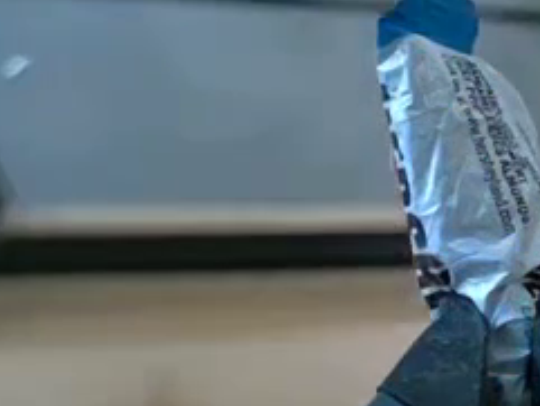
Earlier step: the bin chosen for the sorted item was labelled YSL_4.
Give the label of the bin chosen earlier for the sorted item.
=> YSL_4
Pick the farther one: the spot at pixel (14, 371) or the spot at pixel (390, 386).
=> spot at pixel (14, 371)
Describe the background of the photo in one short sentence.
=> It is a blurry background with a grey area above a dark horizontal band and a beige area below.
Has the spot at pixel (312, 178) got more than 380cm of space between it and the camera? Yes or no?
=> No.
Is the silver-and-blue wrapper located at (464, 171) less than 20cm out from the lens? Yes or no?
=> Yes.
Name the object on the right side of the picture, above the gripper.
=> a silver wrapper with dark printing
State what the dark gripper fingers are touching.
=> the lower end of a wrapper
